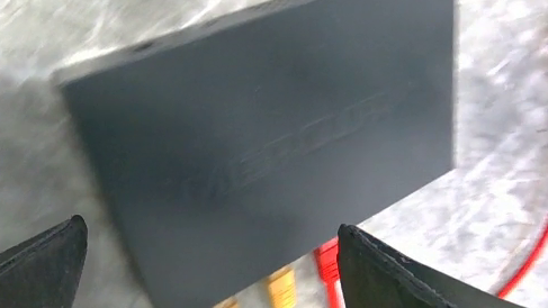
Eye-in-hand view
[request] Can you confirm the jaws are lined up with the black box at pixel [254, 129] to within 4.3cm?
(a) No (b) Yes
[reply] b
[request] Does the TCP fall short of the black box after 1cm along its heading?
(a) No (b) Yes
[reply] b
